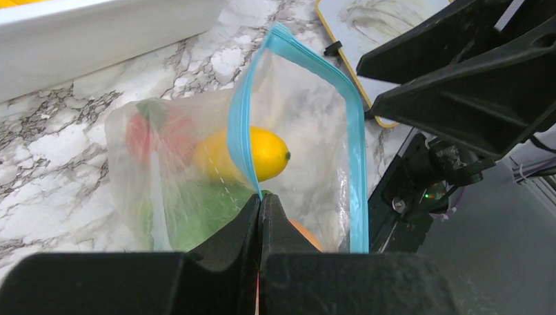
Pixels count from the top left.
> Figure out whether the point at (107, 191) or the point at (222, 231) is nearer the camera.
the point at (222, 231)
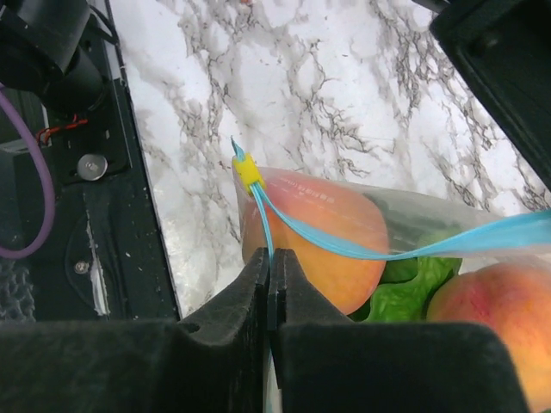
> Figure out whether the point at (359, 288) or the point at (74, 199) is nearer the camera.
the point at (359, 288)
